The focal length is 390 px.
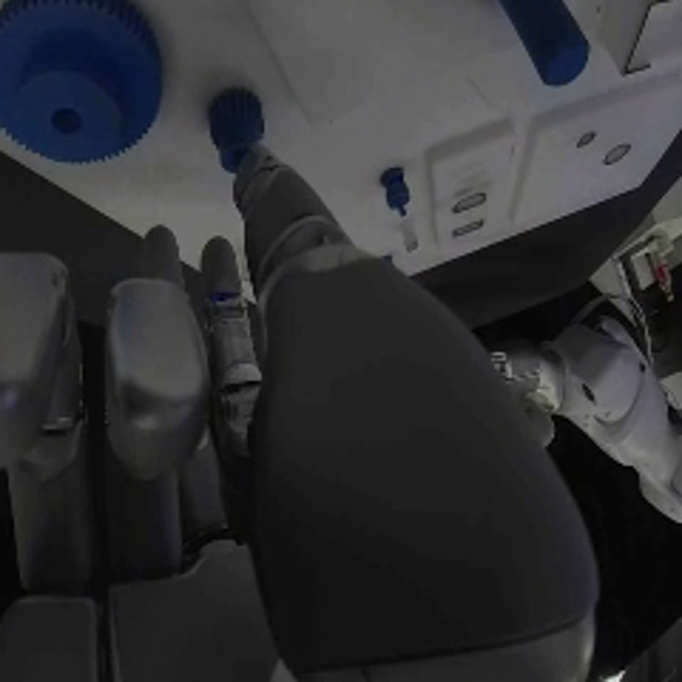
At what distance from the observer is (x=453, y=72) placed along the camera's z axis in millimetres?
148

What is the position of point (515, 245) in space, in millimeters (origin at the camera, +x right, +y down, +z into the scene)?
(180, -75, 363)

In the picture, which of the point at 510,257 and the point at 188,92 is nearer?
the point at 188,92

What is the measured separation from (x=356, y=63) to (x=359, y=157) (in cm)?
6.9

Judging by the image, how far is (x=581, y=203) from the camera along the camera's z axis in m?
0.30

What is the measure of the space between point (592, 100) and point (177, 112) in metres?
0.22

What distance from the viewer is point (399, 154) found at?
192mm

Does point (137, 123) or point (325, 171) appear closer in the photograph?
point (137, 123)

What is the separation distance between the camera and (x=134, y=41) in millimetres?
88

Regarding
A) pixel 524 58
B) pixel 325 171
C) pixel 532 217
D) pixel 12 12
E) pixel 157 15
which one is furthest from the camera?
pixel 532 217

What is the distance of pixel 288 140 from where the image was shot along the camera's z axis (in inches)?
6.38

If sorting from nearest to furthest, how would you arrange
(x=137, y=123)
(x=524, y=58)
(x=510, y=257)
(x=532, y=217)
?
(x=137, y=123) → (x=524, y=58) → (x=532, y=217) → (x=510, y=257)

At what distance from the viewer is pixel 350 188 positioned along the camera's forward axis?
0.21m

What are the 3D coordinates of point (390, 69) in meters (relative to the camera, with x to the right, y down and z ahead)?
(0.019, -0.078, 0.124)

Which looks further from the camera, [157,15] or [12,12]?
[157,15]

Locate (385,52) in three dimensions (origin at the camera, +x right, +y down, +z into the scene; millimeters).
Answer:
(17, -80, 117)

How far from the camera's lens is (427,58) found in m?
0.12

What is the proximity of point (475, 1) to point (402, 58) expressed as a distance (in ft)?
0.10

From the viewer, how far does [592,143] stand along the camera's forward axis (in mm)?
206

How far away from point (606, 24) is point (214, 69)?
0.17 m

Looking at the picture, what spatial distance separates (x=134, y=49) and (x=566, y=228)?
0.40 metres

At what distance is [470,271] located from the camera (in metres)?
0.40

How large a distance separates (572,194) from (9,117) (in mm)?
359
